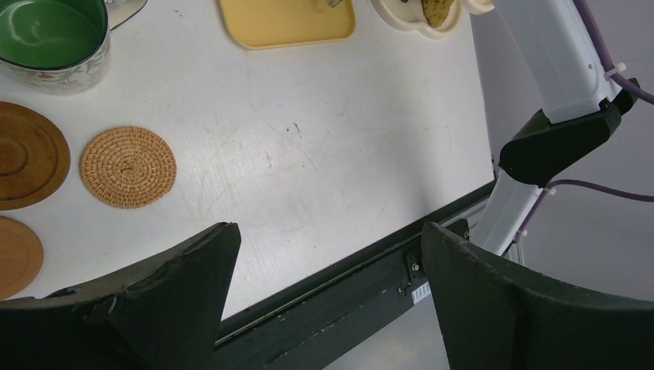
Query: Assuming grippers parked at each side edge of the image and the closer one picks things up, will the right gripper pick up the patterned mug?
Result: No.
Query: A gripper heading camera-left to come level with the patterned mug halts here. Which error is this, overshot or stopped short?
Result: Stopped short.
